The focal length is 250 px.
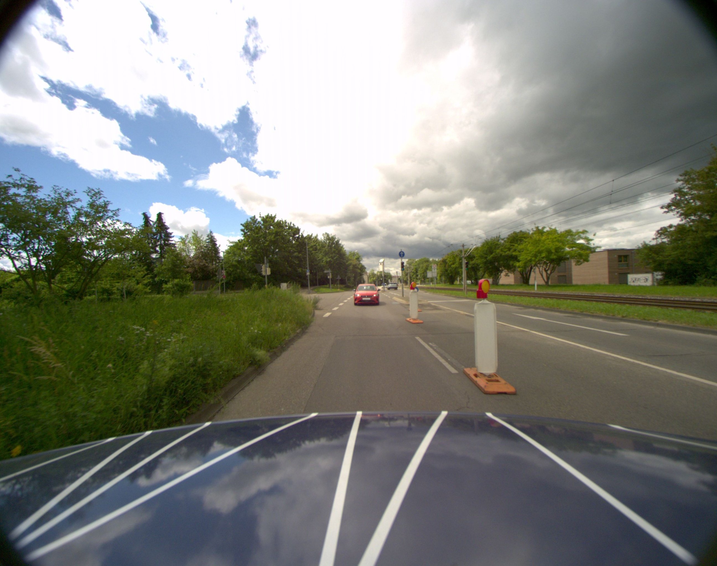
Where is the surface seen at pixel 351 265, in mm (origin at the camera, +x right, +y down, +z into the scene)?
(-2316, -5560, 69570)

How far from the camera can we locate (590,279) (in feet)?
143

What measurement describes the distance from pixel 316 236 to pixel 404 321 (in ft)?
217

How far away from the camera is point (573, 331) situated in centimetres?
762

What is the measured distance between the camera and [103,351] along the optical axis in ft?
9.45

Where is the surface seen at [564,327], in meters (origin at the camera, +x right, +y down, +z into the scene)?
(6.62, 1.36, 8.15)

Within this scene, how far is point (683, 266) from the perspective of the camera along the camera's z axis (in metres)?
25.0

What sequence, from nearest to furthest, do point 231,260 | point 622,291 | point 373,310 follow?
1. point 373,310
2. point 622,291
3. point 231,260

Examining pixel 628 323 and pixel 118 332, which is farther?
pixel 628 323

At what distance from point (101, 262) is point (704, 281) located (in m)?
42.2

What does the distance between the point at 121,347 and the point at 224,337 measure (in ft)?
4.37

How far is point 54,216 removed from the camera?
16.9 feet

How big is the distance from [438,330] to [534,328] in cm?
324

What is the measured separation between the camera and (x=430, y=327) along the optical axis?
342 inches

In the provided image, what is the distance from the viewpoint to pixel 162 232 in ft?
129

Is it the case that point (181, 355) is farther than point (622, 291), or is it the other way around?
point (622, 291)

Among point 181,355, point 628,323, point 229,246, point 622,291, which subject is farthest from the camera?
point 229,246

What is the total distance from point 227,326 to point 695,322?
1252cm

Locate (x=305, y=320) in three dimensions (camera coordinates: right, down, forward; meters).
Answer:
(-1.95, 1.23, 9.00)

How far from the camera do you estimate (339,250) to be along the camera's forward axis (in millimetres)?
50367

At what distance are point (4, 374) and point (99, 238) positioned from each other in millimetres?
5773

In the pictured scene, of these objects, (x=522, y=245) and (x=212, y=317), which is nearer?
(x=212, y=317)

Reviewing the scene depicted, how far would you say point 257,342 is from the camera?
5.08 m
